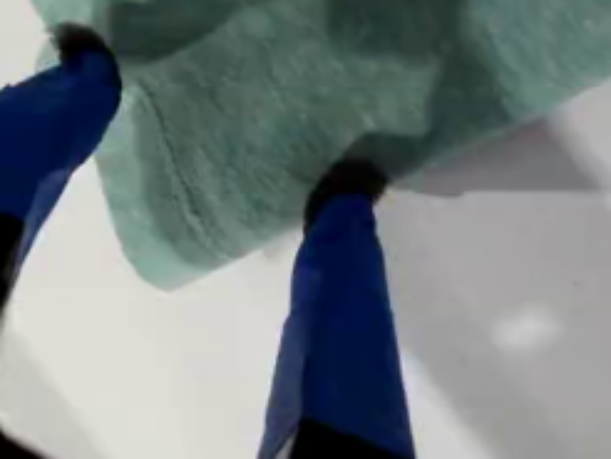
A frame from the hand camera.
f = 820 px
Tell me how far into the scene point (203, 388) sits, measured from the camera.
21.4 cm
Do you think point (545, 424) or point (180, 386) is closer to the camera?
Point (545, 424)
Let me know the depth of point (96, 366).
23.0 cm
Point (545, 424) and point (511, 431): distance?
0.8 cm
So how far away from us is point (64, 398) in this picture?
24.6 cm
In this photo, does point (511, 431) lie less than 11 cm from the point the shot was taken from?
Nope
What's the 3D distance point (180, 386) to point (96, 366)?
2.8 cm
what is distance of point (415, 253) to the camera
16.2 cm
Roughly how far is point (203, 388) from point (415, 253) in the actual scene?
8.0 cm
